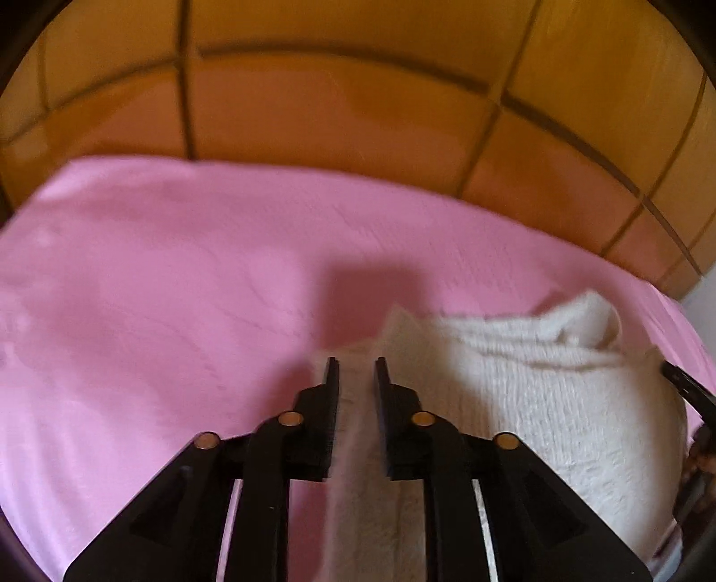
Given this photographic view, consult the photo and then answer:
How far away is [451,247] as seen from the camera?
0.919ft

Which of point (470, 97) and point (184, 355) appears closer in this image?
point (184, 355)

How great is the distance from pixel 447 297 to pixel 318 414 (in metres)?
0.174

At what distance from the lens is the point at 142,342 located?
0.143 metres

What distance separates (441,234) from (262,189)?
20.7cm

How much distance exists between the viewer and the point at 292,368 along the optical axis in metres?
0.160

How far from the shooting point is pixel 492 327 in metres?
0.200

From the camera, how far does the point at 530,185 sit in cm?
31.7

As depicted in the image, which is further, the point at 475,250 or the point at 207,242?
the point at 475,250

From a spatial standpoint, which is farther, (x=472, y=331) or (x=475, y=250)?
(x=475, y=250)

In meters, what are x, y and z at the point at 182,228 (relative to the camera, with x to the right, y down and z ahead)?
(-0.165, -0.064, 0.216)

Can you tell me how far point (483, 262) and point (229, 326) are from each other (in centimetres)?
25.2

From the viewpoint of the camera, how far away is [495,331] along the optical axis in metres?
0.199

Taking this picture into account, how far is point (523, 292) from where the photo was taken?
0.259 m

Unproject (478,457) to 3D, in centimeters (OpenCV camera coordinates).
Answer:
(3.6, 4.7, 6.6)

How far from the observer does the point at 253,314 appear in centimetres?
17.7

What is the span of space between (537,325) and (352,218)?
20.4cm
